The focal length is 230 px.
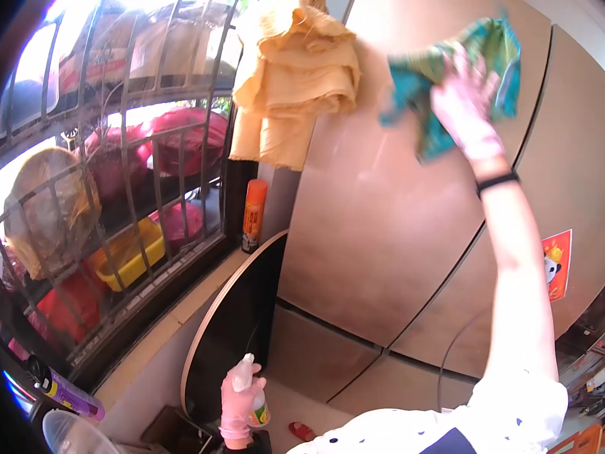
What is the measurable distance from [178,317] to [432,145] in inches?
29.23

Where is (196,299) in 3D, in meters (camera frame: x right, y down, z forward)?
(-0.330, 0.218, 0.641)

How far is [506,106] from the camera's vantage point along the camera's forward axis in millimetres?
215

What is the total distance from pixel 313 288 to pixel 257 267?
250mm

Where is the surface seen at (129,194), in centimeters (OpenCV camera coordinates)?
(-44.6, -8.2, 47.3)

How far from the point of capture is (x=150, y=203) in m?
0.75

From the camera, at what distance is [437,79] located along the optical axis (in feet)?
0.88

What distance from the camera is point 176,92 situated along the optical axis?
44.9 cm

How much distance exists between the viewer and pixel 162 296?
63.5 centimetres

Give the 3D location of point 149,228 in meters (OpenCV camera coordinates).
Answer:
(-0.566, 0.002, 0.727)

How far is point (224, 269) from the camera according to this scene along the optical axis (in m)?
0.76

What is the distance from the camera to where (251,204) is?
2.401 feet

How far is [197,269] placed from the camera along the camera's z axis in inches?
29.16

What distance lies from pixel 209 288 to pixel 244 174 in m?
0.38

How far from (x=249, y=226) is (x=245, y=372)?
0.49 meters

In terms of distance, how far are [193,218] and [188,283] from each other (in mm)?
302

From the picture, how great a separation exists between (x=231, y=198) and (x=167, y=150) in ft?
0.92

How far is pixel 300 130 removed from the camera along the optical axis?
37.2 centimetres
